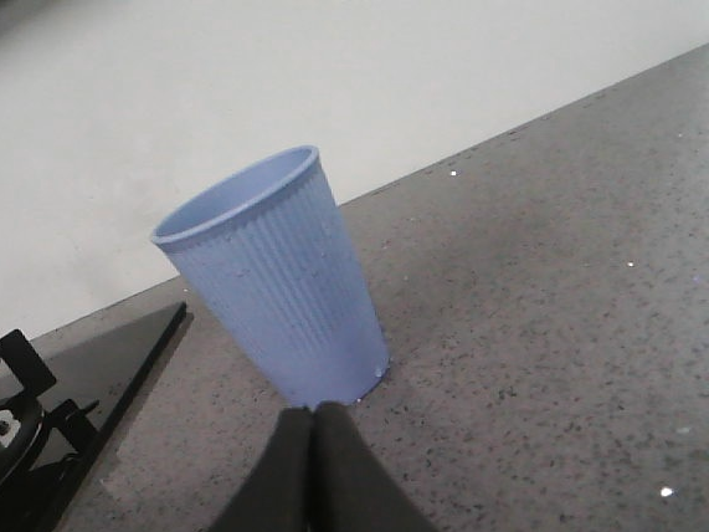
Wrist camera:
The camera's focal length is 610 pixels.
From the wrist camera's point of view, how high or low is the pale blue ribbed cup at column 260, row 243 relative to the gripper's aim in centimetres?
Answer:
The pale blue ribbed cup at column 260, row 243 is 0.3 centimetres up.
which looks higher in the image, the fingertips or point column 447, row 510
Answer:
In the image, the fingertips appear higher than point column 447, row 510.
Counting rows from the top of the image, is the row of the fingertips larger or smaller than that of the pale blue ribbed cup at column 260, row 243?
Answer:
The row number is larger for the fingertips.
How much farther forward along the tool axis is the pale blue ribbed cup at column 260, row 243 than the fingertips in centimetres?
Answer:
About 13.0 centimetres along the axis.
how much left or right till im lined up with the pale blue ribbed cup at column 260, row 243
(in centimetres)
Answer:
Approximately 2.1 centimetres to the left.
